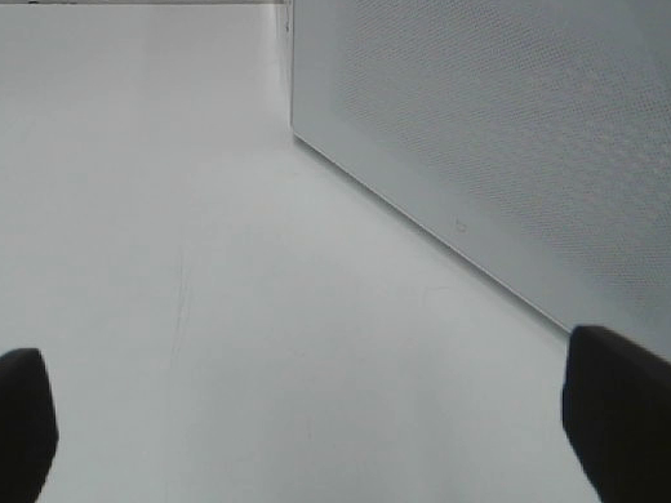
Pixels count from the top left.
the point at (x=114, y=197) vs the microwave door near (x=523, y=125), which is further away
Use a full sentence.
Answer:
From the camera's viewpoint, the farther of the point at (x=114, y=197) and the microwave door near (x=523, y=125) is the point at (x=114, y=197).
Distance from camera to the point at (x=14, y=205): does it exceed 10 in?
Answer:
Yes.
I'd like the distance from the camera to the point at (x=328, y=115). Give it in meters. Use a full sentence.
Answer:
The camera is separated from the point at (x=328, y=115) by 0.49 m.
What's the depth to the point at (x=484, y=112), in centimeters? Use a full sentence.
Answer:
The distance between the lens and the point at (x=484, y=112) is 38 cm.
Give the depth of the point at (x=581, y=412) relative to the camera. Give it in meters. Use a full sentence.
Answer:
The estimated depth of the point at (x=581, y=412) from the camera is 0.12 m.
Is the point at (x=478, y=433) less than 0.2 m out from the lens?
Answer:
No.
